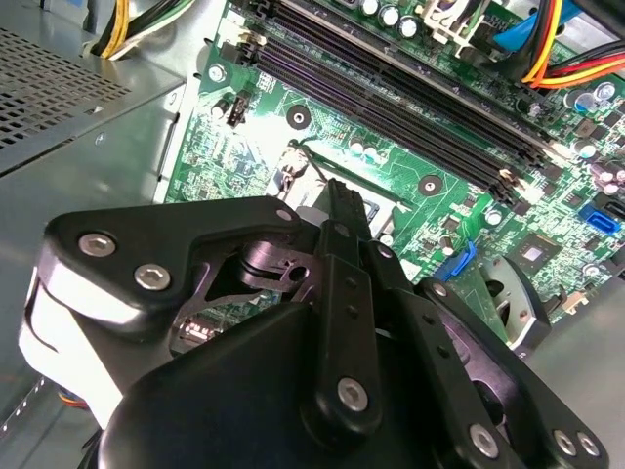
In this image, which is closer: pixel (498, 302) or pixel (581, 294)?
pixel (498, 302)
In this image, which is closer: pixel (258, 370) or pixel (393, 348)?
pixel (258, 370)
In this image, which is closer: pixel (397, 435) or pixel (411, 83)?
pixel (397, 435)
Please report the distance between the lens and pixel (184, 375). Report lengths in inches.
approx. 2.4 inches
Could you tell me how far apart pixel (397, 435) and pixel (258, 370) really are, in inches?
approx. 1.1 inches
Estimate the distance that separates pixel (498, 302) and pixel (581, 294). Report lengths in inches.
approx. 3.3 inches
